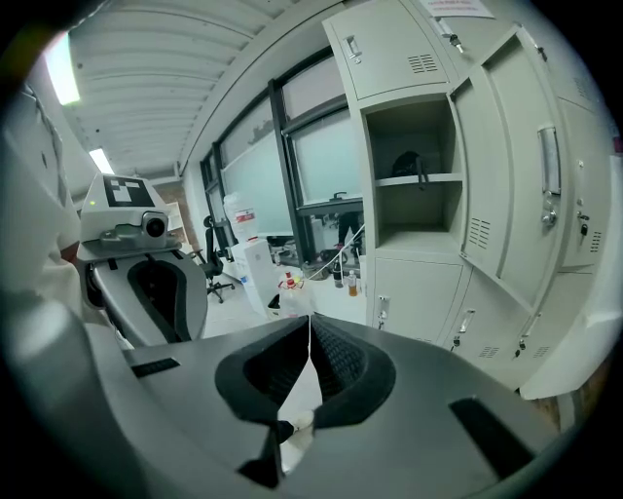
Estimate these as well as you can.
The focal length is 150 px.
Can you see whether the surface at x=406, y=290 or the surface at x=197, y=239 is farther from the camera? surface at x=197, y=239
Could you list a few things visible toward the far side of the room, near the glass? Windows, water dispenser, office chair, bottles
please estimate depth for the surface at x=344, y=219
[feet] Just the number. 4.3
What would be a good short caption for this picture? Gripper facing an open metal locker
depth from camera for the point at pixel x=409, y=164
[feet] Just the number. 1.4
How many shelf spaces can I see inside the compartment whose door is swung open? Two
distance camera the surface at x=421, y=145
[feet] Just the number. 1.7
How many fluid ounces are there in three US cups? Three US cups hold 24 US fluid ounces.
